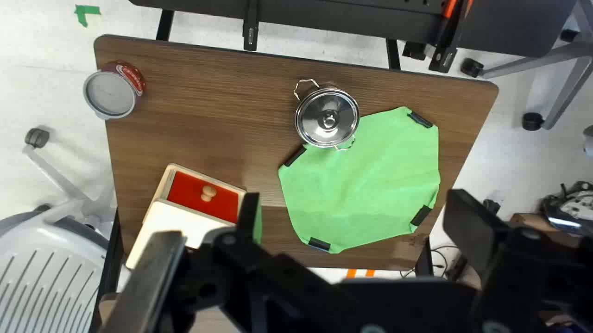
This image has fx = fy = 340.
* **deeper of pixel (59,60) and pixel (530,105):** pixel (530,105)
* **closest between pixel (221,176) and pixel (306,105):** pixel (306,105)
* **pixel (114,133) compared to pixel (82,184), nearer:** pixel (114,133)
* **pixel (488,315) depth estimate:** 2.8 inches
